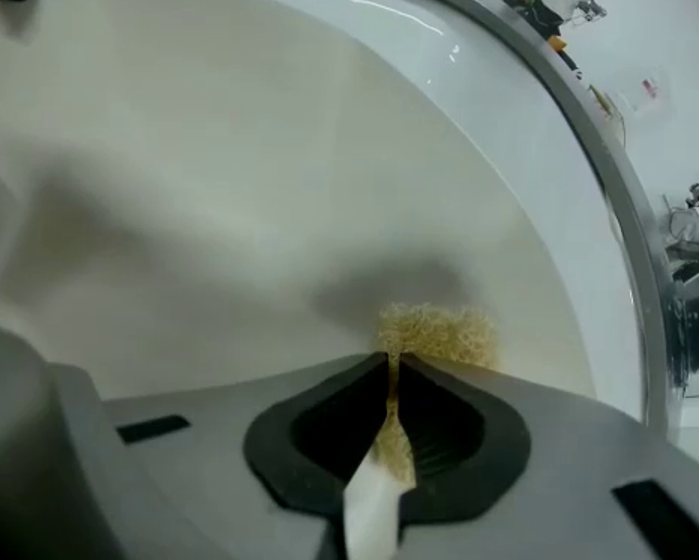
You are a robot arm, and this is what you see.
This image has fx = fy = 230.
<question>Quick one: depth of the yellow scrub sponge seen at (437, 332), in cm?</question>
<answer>Approximately 11.6 cm.</answer>
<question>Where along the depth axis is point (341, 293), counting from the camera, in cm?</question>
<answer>Somewhere near 12.1 cm.</answer>
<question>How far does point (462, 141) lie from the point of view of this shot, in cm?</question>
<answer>8.7 cm, roughly.</answer>
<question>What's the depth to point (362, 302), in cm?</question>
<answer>Depth: 12.1 cm.</answer>
